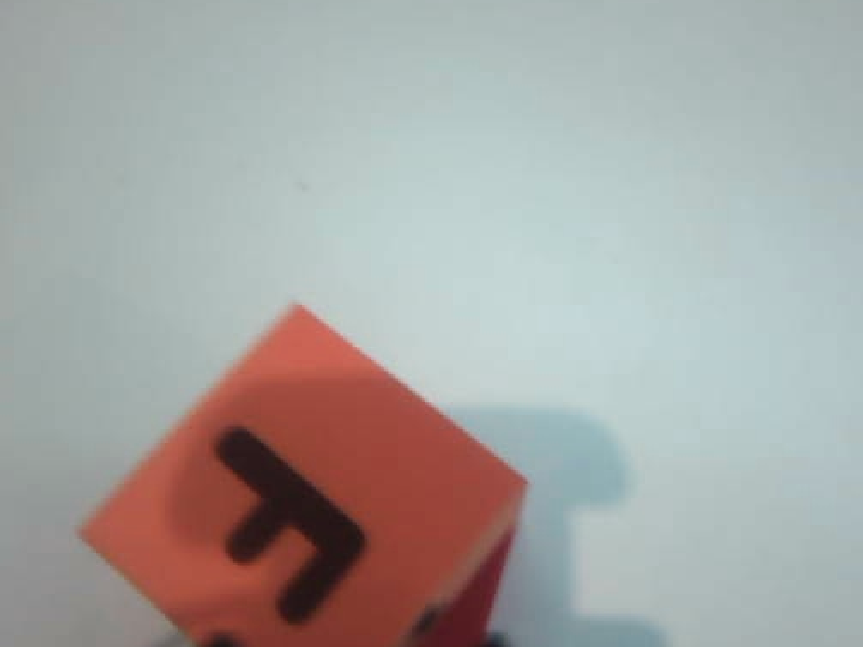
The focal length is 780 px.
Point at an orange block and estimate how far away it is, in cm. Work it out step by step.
Pixel: (313, 515)
Endpoints: (203, 641), (426, 403)
Apparent span = √((426 − 203)² + (641 − 403)²) = 326 px
True span ≈ 4.8 cm
Distance = focal length × true span ÷ apparent span = 780 × 4.8 ÷ 326 = 11.5 cm
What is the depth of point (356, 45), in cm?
27.2
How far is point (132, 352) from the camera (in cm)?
24.0
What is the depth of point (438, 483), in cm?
11.9
